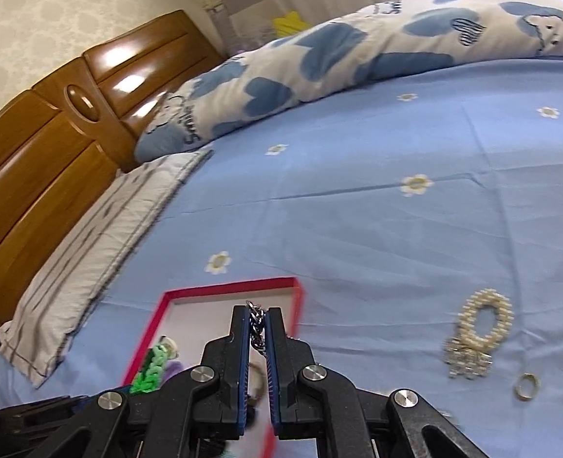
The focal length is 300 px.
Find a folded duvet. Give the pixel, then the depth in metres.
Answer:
(393, 54), 0.619 metres

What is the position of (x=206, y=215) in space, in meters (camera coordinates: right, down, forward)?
(-0.148, -0.027, 0.584)

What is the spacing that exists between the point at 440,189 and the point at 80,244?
78.7 centimetres

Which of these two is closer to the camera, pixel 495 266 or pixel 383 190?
pixel 495 266

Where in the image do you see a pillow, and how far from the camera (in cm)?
(110,239), 60.1 cm

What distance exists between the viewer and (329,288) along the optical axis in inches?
13.37

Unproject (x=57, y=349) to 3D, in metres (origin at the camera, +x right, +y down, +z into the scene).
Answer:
(-0.427, 0.232, 0.424)

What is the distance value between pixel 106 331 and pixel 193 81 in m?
0.938

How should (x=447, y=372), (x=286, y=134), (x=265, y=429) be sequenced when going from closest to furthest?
(x=447, y=372) → (x=265, y=429) → (x=286, y=134)

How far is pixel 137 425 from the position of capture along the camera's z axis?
58 mm

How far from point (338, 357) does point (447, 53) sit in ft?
2.335

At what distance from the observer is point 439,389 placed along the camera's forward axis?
0.204 m

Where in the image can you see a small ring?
(525, 387)

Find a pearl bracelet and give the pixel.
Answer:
[478, 332]

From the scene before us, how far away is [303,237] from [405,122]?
31.8 centimetres

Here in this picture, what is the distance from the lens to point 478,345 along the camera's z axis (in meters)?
0.207

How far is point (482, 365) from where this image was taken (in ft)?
0.644

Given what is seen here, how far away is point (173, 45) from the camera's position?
1252 mm

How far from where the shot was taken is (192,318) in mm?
387

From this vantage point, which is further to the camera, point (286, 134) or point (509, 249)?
point (286, 134)

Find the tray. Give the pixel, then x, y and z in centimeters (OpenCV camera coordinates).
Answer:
(286, 286), at (0.6, 6.8, 35.6)

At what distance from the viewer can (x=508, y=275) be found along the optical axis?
0.239 metres

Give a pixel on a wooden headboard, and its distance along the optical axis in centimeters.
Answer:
[18, 176], 67.3 centimeters
